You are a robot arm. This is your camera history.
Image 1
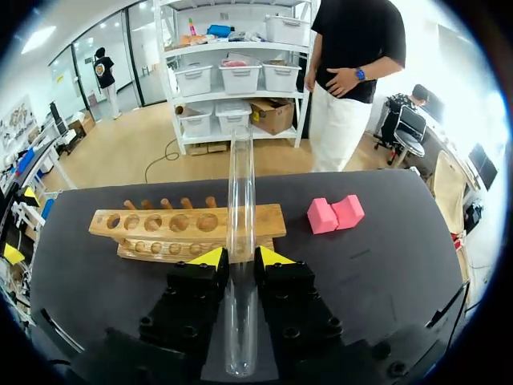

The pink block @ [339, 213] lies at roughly 9.5 inches from the camera.
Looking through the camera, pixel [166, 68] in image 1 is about 36.7 inches away.
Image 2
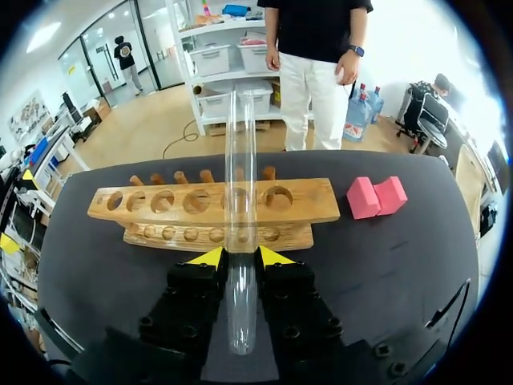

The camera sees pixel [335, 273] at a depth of 6.0 inches.
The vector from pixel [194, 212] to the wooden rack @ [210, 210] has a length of 0.5 inches.
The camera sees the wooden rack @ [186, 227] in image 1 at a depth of 6.3 inches.
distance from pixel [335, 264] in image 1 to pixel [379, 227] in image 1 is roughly 5.0 inches
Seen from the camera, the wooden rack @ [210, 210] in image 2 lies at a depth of 4.5 inches.
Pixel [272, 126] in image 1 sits 56.1 inches from the camera.
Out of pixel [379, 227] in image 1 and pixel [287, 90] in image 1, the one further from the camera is pixel [287, 90] in image 1.
